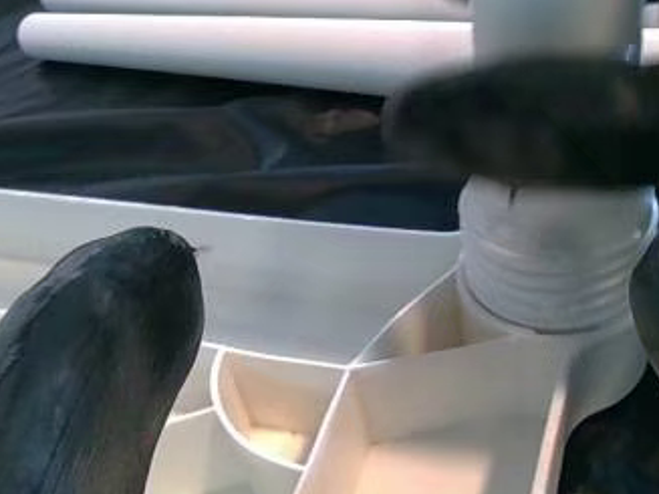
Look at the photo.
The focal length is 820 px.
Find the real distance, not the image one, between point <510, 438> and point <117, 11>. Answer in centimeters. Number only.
32.2
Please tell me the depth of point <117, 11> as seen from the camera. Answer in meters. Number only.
0.430
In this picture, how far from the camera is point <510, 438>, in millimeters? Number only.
209
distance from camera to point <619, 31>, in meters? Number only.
0.164
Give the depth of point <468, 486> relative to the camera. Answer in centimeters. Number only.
20.2
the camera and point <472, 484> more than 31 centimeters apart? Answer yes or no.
No
